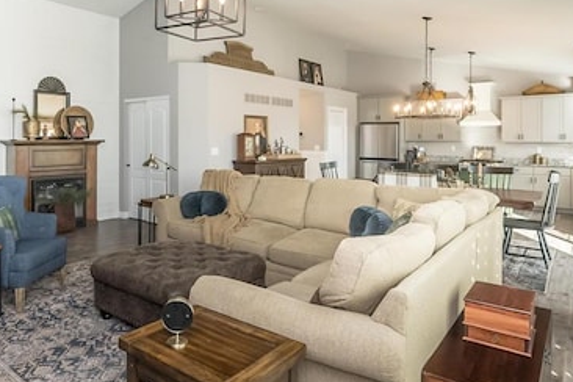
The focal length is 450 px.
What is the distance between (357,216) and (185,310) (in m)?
1.83

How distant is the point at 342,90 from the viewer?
1076 cm

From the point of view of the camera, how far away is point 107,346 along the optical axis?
2885 mm

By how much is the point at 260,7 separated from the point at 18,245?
5445 millimetres

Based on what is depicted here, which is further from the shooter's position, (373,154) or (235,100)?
(373,154)

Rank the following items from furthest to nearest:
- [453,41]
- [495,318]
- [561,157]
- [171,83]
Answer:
[561,157] → [453,41] → [171,83] → [495,318]

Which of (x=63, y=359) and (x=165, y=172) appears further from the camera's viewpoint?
(x=165, y=172)

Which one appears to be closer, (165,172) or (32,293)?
(32,293)

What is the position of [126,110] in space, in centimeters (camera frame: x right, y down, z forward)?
(-277, -138, 726)

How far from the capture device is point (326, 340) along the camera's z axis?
181 cm

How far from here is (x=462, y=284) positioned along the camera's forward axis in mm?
2770

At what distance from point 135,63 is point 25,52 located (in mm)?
1718

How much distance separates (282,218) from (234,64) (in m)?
3.77

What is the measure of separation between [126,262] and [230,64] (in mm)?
4889

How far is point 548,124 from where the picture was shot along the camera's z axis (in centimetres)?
907

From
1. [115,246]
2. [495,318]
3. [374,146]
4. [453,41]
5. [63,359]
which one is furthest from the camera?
[374,146]

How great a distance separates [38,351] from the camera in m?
2.76

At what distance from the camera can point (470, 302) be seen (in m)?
2.24

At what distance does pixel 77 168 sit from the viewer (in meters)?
6.40

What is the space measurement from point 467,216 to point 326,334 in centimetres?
168

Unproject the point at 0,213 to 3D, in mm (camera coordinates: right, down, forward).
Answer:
(-2496, 206, 3605)

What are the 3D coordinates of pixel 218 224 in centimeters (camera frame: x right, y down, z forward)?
(-68, 32, 434)

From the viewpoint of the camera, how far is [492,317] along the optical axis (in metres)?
2.19
